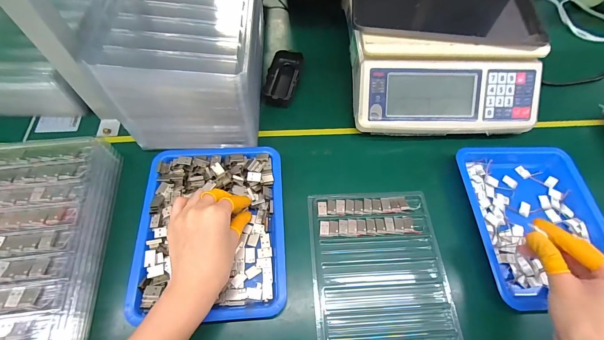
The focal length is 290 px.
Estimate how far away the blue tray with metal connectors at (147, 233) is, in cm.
36.8
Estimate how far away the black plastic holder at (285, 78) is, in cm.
50.2
